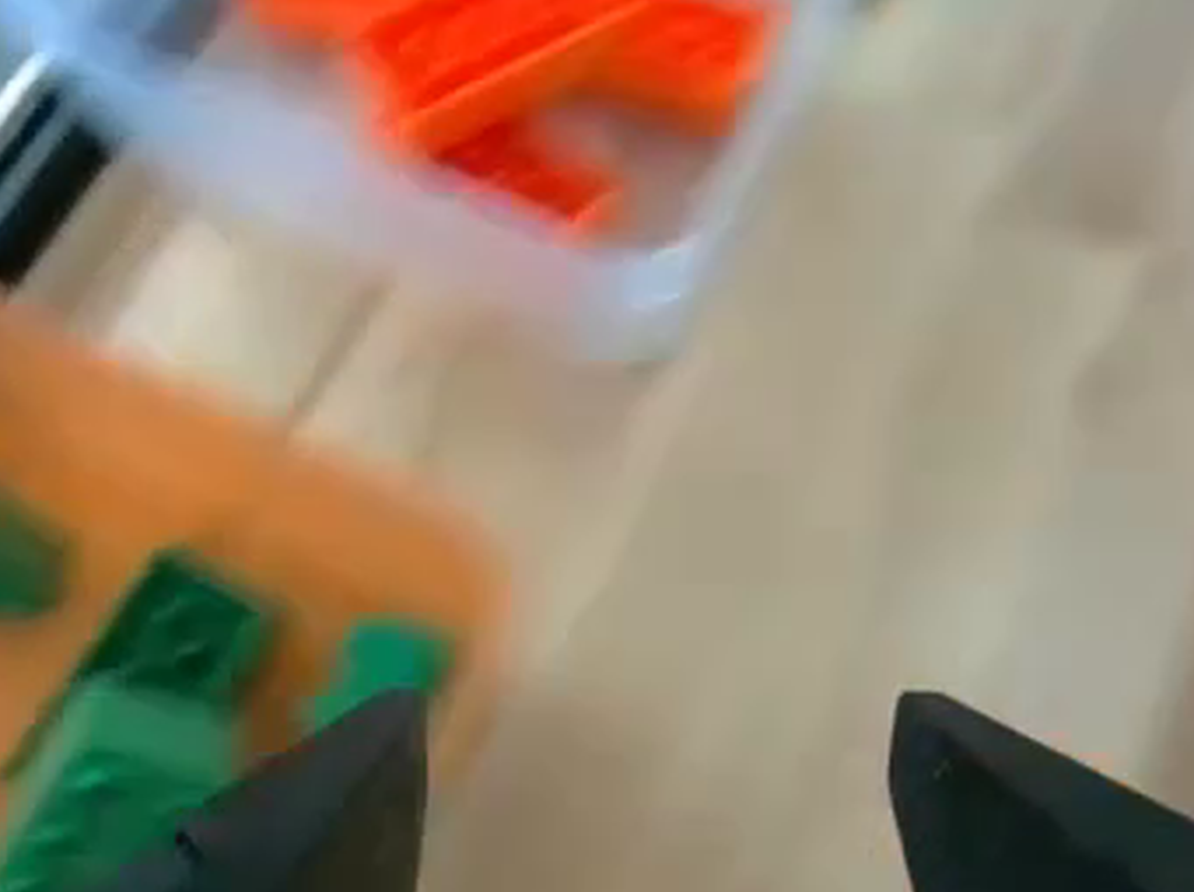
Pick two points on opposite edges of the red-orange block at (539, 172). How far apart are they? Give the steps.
Actual size: about 4.1 cm
Edge pixels: (473, 137), (612, 210)
Size in the image = sqrt((612 - 473)^2 + (210 - 137)^2) = 157 px
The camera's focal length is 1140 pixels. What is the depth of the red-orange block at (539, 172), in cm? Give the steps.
Depth = focal length * actual size / size in the image = 1140 * 4.1 / 157 = 29.8 cm
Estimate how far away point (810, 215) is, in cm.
31.0
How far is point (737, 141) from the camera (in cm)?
31.1
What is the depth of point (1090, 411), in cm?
28.8
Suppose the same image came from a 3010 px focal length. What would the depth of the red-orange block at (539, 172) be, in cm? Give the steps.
Depth = focal length * actual size / size in the image = 3010 * 4.1 / 157 = 78.6 cm
